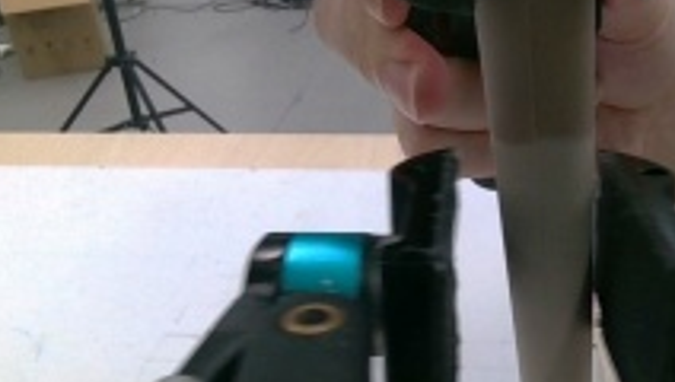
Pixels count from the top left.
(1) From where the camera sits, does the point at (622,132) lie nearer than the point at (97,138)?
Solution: Yes.
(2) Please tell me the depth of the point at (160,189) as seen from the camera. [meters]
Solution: Approx. 0.561 m.
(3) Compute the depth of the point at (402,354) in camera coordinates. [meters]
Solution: Approx. 0.083 m.
